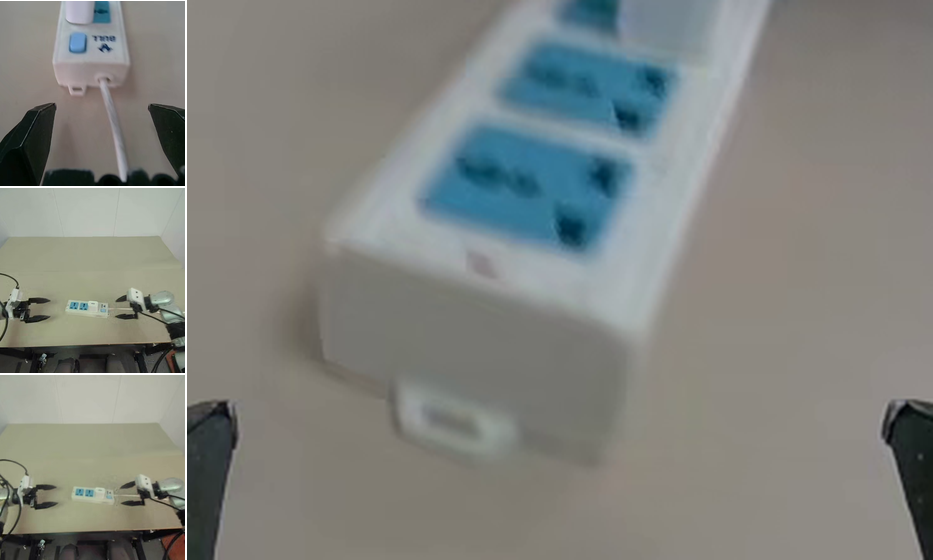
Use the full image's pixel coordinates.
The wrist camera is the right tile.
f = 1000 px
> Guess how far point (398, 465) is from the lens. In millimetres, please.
179 mm
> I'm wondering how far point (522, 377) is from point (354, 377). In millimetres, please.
37 mm
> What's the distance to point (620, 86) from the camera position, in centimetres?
22.8 cm
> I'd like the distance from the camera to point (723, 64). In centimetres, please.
24.5 cm
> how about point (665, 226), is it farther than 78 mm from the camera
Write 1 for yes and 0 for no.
1
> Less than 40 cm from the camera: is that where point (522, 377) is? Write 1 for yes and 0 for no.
1
